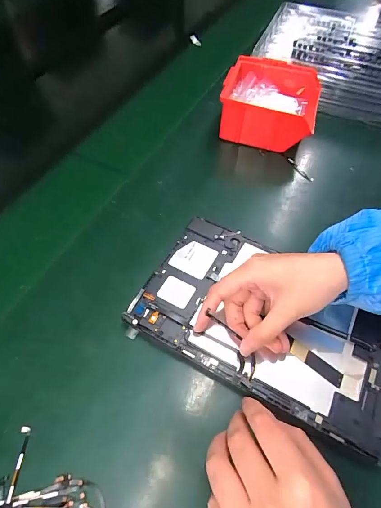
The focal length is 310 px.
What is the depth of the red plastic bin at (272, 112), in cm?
47.3
